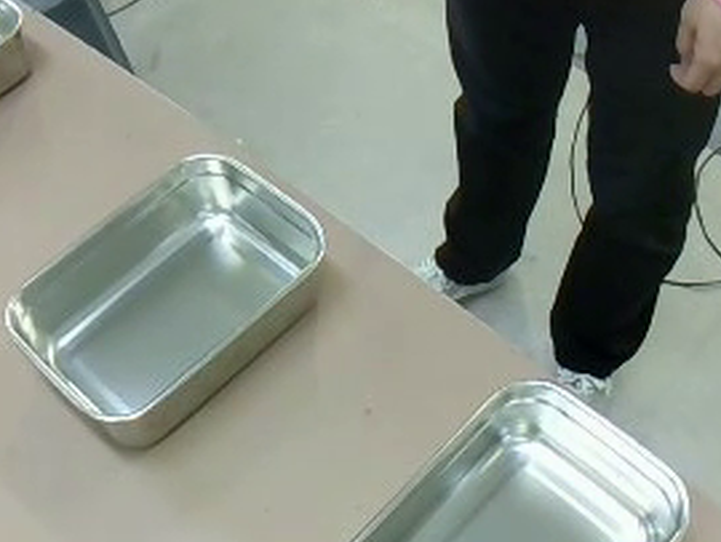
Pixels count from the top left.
Nearer to camera: point (228, 36), or point (441, 503)? Format: JSON

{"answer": "point (441, 503)"}

Estimate depth: point (423, 198). (Unit: inches) Format: JSON

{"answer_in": 73.3}

how far apart point (484, 4) and point (297, 348)
(Unit: inches) Format: JSON

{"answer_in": 26.1}

Measure point (228, 36) to point (441, 503), straight line. (Unit: inches) Format: JSON

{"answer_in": 71.1}

the depth at point (244, 86), in inches? Format: JSON

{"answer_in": 81.6}

By what amount is point (484, 4) deeper than point (297, 348), in inches? Format: JSON

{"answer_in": 20.3}

